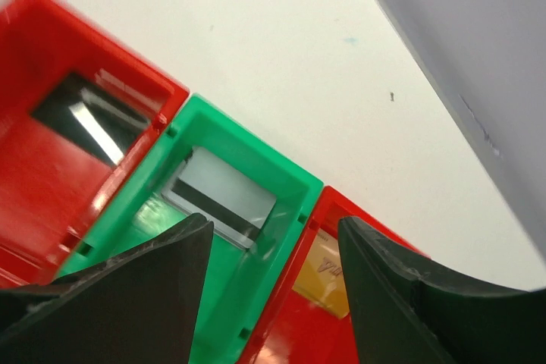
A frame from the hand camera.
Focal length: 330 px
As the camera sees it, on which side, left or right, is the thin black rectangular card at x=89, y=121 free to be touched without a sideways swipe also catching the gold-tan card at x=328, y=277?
left
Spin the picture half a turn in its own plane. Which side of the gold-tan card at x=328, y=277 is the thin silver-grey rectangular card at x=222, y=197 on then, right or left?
right
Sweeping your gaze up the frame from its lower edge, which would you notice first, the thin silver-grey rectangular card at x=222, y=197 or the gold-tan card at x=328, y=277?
the gold-tan card
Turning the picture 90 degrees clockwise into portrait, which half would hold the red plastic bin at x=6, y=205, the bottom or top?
top
